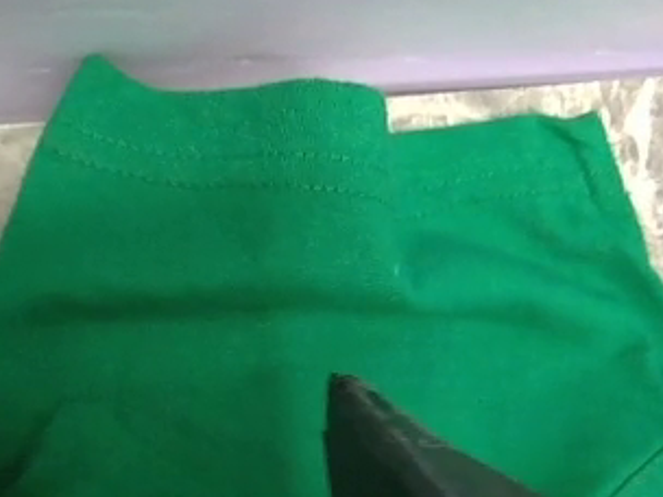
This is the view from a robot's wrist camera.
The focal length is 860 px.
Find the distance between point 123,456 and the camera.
15.8 centimetres
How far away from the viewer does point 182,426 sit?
16.6 centimetres
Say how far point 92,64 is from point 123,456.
7.8 centimetres
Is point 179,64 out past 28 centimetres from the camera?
Nope
